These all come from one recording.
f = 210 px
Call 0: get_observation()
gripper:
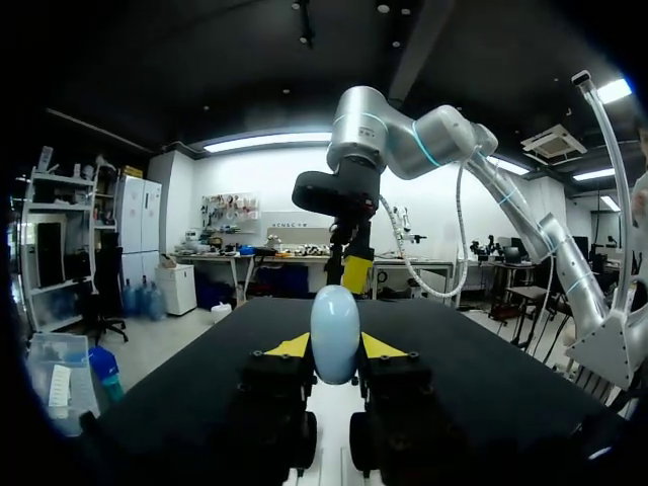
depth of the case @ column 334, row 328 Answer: Roughly 3.5 inches from the viewpoint.
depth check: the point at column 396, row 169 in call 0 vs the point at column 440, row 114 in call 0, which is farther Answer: I think the point at column 396, row 169 in call 0.
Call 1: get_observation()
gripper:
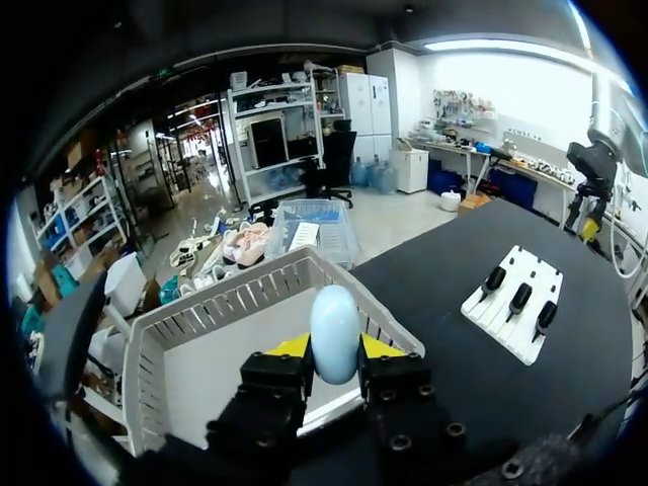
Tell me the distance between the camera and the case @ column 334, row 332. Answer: Its depth is about 3.4 inches.
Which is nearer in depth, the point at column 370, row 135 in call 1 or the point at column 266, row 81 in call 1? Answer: It looks like the point at column 266, row 81 in call 1 is nearer.
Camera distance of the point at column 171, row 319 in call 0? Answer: It's 76.1 inches away.
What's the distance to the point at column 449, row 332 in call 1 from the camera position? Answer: About 10.3 inches from the camera.
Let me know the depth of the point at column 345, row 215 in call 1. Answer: Roughly 28.9 inches from the viewpoint.
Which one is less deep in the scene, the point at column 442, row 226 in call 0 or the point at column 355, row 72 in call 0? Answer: That's the point at column 355, row 72 in call 0.
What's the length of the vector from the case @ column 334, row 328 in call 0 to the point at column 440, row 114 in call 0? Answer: 14.6 inches or so.
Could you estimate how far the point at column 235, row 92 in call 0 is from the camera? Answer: Roughly 86.7 inches from the viewpoint.
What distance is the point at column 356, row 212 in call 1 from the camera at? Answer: Estimated at 95.4 inches.
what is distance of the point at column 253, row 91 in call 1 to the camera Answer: Looks like 77.7 inches.
